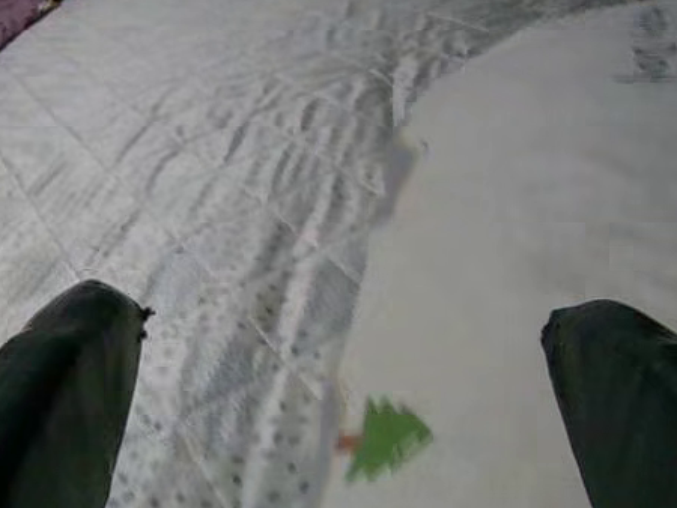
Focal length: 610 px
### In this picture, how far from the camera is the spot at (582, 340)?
About 9.3 centimeters.

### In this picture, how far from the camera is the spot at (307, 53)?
About 94.9 centimeters.

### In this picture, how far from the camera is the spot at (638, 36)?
About 42.3 centimeters.

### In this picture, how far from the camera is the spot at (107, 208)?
About 67.8 centimeters.

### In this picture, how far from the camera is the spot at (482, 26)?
About 93.3 centimeters.

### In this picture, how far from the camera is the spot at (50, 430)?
About 6.3 centimeters.

